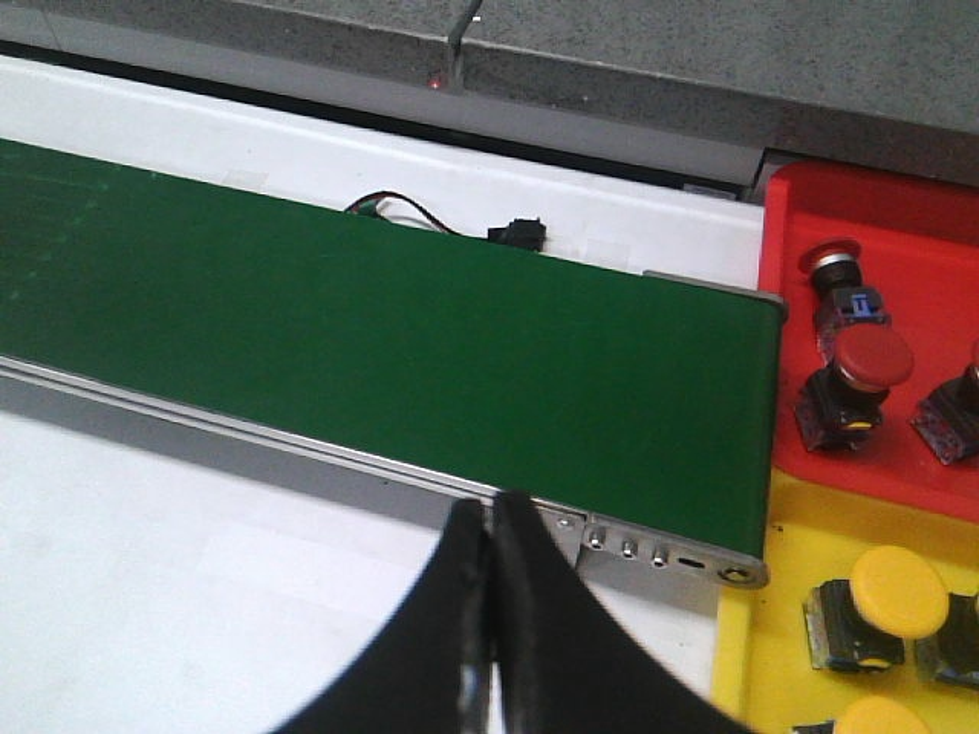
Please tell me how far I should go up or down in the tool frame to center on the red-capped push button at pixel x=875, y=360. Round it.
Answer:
down: 7 cm
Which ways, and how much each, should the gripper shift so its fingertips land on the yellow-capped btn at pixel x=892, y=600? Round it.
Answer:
right: 16 cm / down: 13 cm / forward: 16 cm
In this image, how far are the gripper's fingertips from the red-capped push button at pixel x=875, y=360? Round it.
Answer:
approximately 32 cm
